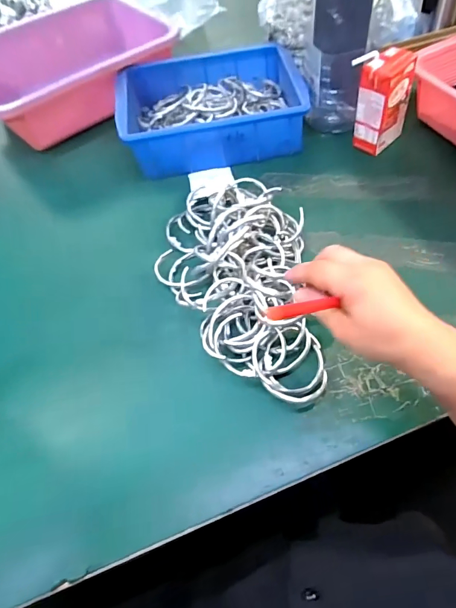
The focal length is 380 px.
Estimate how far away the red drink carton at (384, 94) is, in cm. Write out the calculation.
Edge pixels: (392, 47), (374, 155)
Real span ≈ 14.4 cm
Span in pixels = sqrt((392 - 374)^2 + (155 - 47)^2) = 109 px
Distance = focal length * real span / span in pixels = 380 * 14.4 / 109 = 50.2 cm
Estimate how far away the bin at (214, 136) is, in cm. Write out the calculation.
Edge pixels: (116, 127), (309, 94)
Real span ≈ 27.9 cm
Span in pixels = sqrt((309 - 116)^2 + (127 - 94)^2) = 196 px
Distance = focal length * real span / span in pixels = 380 * 27.9 / 196 = 54.1 cm
